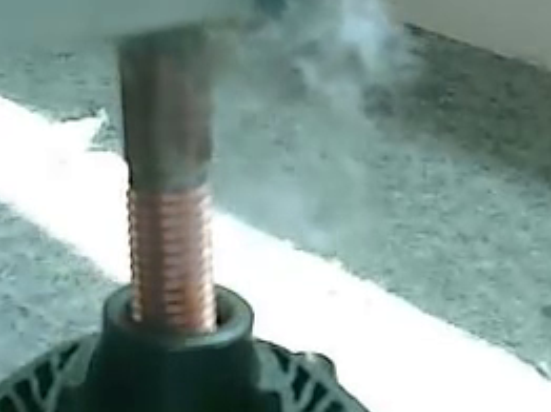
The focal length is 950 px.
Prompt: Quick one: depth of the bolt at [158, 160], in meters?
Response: Around 0.106 m

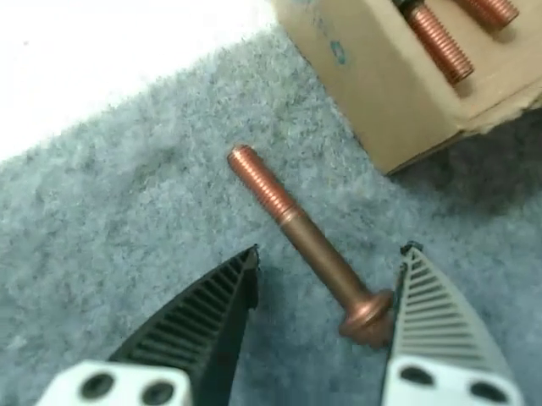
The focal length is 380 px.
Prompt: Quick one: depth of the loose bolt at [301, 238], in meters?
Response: Around 0.123 m

